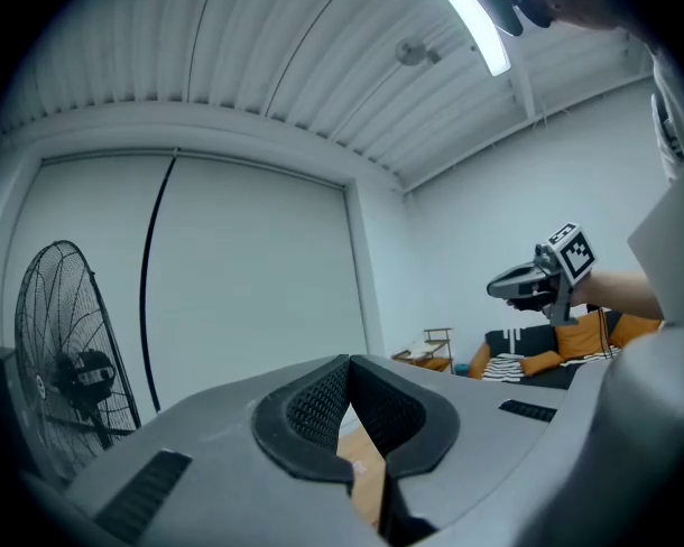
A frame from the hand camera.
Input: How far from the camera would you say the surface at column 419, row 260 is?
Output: Around 211.4cm
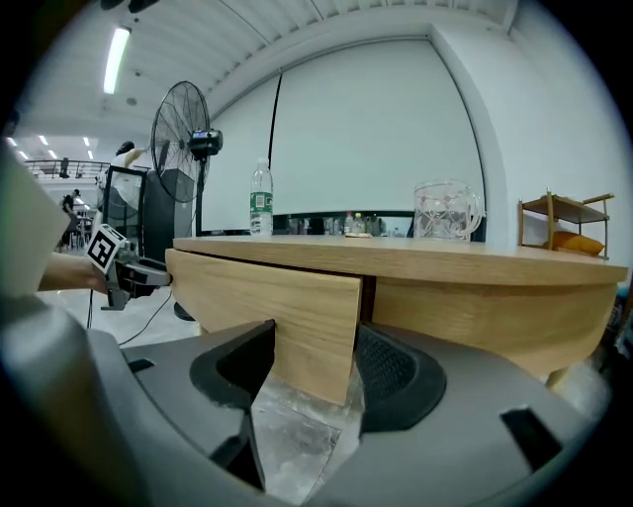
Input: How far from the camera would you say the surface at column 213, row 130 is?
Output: Around 64.9cm
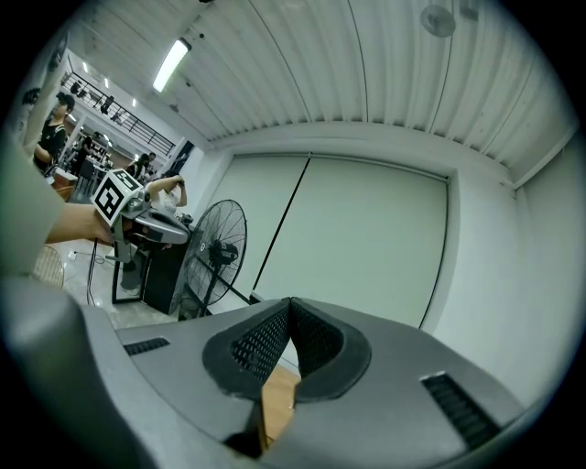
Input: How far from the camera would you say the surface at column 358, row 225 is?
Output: Around 130.9cm
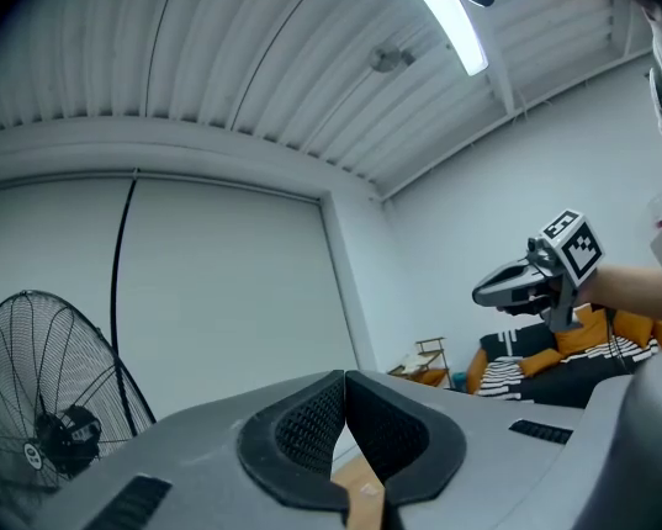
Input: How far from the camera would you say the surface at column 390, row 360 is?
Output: Around 154.3cm
